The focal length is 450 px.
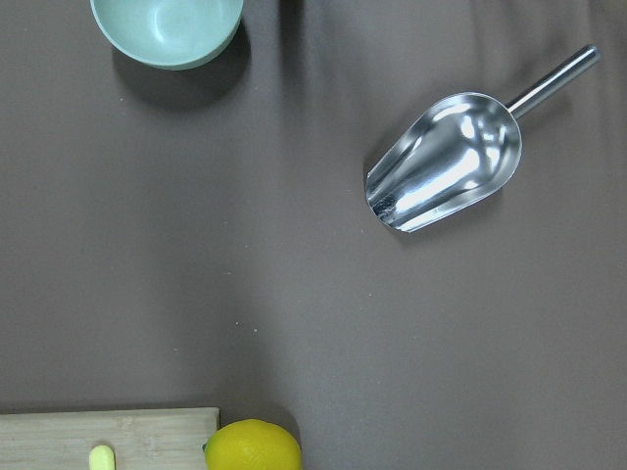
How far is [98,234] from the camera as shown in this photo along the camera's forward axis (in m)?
0.44

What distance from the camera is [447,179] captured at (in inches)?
16.73

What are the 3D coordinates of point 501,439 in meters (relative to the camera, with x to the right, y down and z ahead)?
(0.184, 0.203, 0.446)

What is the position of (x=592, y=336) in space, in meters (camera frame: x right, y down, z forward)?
(0.276, 0.103, 0.450)

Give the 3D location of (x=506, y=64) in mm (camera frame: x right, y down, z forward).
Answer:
(192, -170, 454)

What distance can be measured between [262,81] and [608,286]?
1.317 feet

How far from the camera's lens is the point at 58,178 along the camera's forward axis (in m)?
0.44

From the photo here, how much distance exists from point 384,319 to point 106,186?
11.94 inches

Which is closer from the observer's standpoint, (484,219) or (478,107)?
(478,107)

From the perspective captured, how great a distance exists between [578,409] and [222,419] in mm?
352

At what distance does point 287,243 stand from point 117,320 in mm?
182

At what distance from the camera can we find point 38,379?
1.442ft

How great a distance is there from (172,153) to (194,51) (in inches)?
3.95

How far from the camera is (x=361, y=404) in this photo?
445 millimetres

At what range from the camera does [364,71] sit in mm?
451

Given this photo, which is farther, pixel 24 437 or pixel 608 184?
pixel 608 184

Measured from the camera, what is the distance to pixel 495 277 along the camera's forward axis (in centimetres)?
44.9

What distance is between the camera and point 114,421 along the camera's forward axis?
0.42 meters

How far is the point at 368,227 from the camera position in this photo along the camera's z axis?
44.9 cm

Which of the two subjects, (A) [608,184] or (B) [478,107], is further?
(A) [608,184]

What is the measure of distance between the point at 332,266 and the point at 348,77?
189 mm
